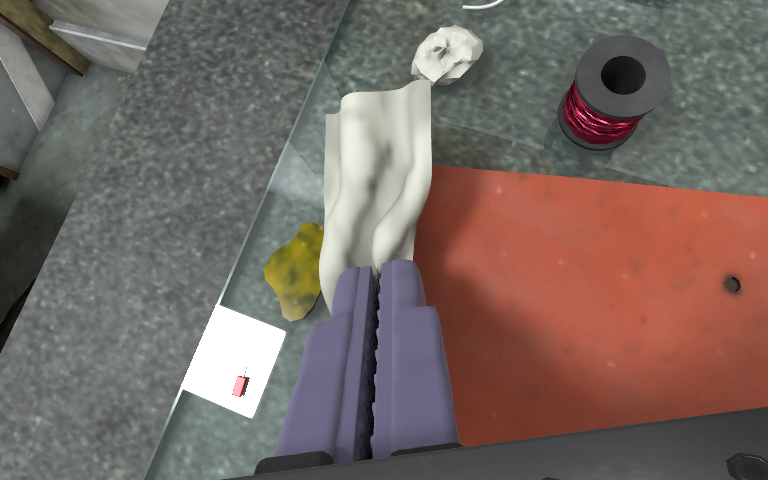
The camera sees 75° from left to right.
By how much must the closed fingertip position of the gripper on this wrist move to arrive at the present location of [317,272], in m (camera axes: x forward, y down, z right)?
(0.032, -0.004, -0.024)

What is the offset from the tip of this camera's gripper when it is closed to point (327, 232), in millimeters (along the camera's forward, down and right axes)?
(5, -18, -18)

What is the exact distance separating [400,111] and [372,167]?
2.0 cm

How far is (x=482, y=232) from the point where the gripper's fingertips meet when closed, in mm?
48

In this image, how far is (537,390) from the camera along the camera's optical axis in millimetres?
166

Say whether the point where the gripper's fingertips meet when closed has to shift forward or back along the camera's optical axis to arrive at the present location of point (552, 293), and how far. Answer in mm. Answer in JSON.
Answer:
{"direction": "forward", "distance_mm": 20}

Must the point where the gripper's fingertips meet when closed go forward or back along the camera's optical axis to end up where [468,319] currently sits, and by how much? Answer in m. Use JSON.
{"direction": "forward", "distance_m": 0.021}

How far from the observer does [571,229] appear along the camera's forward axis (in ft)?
0.57

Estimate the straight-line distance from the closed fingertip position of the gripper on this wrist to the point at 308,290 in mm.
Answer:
41

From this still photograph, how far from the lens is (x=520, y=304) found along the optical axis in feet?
0.56

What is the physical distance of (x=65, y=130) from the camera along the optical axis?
1.11 m

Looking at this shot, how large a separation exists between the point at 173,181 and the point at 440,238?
11.3 cm

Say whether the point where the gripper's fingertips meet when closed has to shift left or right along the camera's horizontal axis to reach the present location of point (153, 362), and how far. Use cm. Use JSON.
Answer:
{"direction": "left", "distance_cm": 8.8}

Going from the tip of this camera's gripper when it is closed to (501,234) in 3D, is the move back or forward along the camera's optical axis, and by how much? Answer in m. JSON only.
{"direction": "forward", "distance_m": 0.026}

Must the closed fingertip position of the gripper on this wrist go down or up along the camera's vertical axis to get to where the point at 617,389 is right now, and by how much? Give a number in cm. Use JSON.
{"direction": "down", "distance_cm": 3.3}

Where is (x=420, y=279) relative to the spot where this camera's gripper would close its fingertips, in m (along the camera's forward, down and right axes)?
(-0.013, -0.005, 0.011)

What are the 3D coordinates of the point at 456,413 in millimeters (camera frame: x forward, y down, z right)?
(167, 58, 24)

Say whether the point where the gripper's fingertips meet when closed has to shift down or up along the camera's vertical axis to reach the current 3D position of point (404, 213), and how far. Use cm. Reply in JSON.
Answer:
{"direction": "up", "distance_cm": 2.4}

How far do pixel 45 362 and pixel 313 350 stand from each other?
148 mm

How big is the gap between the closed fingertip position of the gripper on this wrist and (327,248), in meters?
0.02
